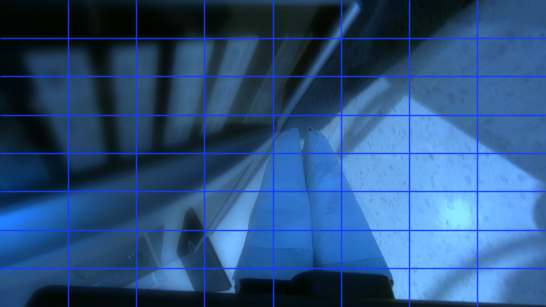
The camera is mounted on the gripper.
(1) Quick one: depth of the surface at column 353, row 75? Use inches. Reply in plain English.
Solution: The picture puts the surface at column 353, row 75 at a depth of 6.0 in.
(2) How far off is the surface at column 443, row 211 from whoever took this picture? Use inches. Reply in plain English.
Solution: The distance from the camera to the surface at column 443, row 211 comes out to 5.8 in.
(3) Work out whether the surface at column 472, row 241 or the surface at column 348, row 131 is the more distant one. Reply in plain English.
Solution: Depth comparison of the surface at column 472, row 241 and the surface at column 348, row 131: the farther is the surface at column 348, row 131.
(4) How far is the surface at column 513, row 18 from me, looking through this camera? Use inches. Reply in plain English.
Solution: The z-distance from the camera to the surface at column 513, row 18 is 4.1 in.
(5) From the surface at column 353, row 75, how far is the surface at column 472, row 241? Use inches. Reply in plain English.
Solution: Straight-line distance, the surface at column 353, row 75 to the surface at column 472, row 241: 4.2 in.
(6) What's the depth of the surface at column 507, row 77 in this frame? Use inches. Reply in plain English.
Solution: The z-distance from the camera to the surface at column 507, row 77 is 4.3 in.
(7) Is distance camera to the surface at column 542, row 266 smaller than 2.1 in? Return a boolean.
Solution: False
